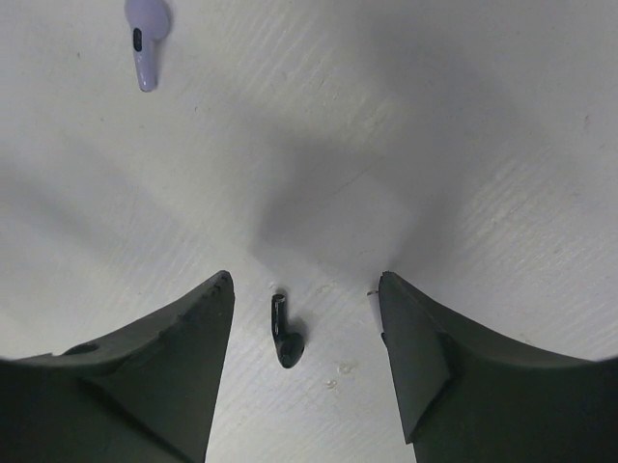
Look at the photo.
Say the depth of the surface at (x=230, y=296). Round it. Around 14cm.
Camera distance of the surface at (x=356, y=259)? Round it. Looks like 16cm.
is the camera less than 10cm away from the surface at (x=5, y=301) no
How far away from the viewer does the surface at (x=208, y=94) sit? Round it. It's roughly 15cm from the lens.
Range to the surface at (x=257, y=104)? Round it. Roughly 14cm.
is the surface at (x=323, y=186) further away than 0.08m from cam yes
